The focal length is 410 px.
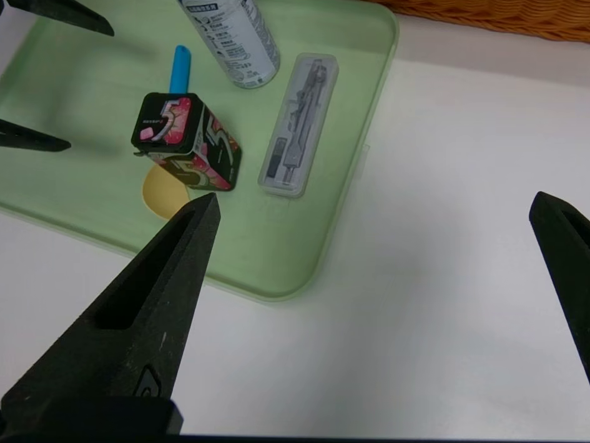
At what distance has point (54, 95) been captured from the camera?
0.427 meters

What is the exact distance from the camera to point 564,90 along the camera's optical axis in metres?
0.288

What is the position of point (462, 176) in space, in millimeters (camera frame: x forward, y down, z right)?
(290, -34, 124)

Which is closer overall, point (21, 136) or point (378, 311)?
point (378, 311)

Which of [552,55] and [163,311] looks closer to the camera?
[163,311]

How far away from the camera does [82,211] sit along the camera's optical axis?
374mm

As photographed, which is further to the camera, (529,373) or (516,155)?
(516,155)

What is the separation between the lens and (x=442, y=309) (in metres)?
0.266

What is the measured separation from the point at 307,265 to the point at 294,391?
8.7cm

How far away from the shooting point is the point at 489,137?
29.3cm

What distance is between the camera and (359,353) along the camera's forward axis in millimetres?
273

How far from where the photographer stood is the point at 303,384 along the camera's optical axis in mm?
278

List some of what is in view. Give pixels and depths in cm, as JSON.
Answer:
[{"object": "tray", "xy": [313, 217], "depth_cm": 31.1}]

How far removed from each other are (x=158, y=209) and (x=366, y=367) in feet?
0.637

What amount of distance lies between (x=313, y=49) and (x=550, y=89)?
198mm

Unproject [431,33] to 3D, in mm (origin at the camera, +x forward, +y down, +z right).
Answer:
(335, -161, 116)

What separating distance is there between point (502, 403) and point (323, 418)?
0.115m

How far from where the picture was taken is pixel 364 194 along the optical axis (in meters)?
0.307
